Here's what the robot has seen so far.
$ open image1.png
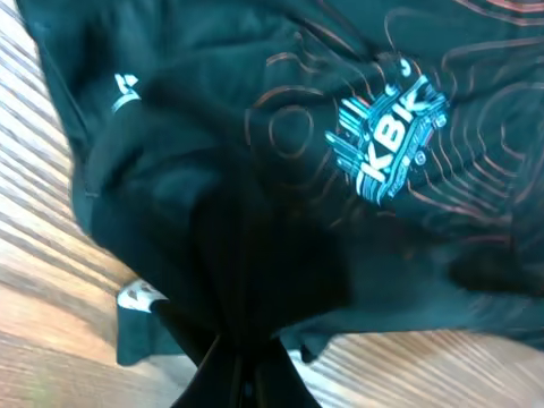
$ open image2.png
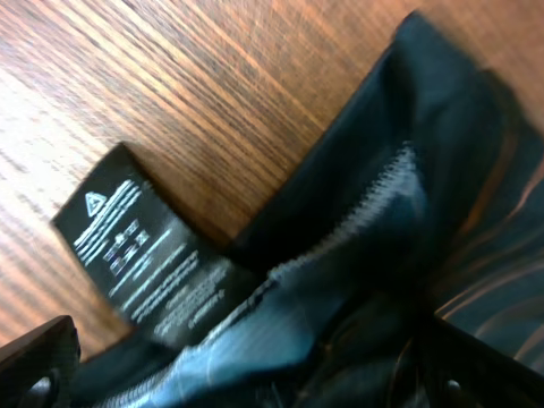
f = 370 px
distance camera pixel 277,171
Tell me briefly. Maybe 9.1 cm.
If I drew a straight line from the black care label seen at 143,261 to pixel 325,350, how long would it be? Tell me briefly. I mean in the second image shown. About 5.6 cm apart.
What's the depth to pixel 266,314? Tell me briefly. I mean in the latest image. Looks like 9.9 cm.
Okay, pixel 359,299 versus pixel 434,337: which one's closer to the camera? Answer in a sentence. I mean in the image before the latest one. Pixel 359,299 is closer to the camera.
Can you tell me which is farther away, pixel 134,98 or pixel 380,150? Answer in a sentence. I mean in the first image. Pixel 380,150 sits farther back.
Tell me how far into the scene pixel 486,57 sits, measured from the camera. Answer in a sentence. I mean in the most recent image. Its depth is about 8.5 cm.
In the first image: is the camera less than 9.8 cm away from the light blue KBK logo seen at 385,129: Nope.
